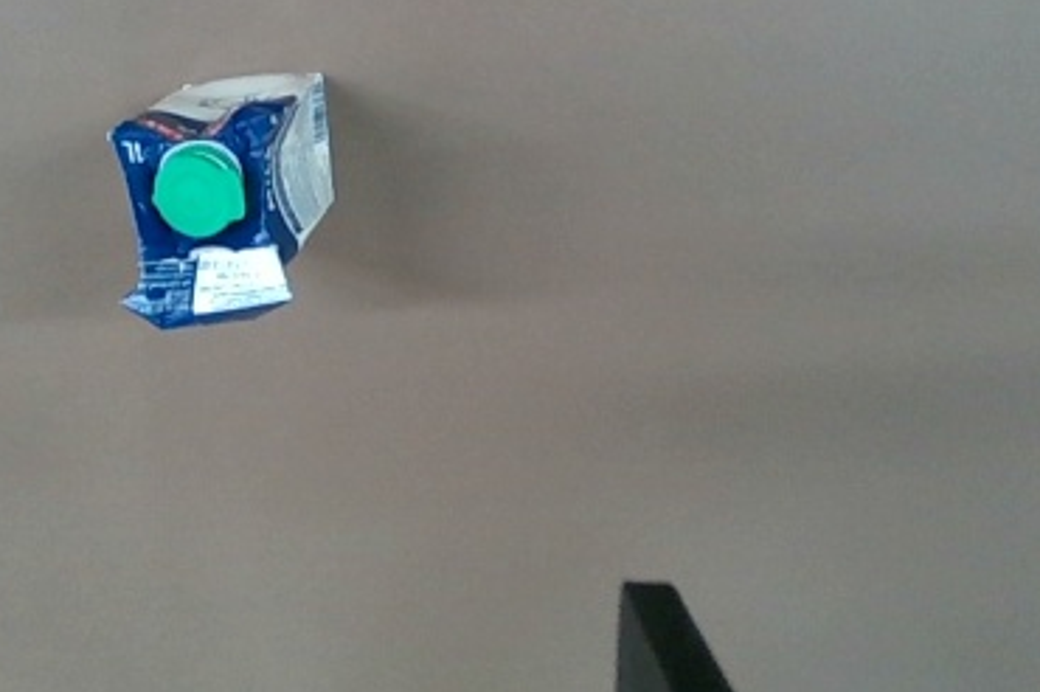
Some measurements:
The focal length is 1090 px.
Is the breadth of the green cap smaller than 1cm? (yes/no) no
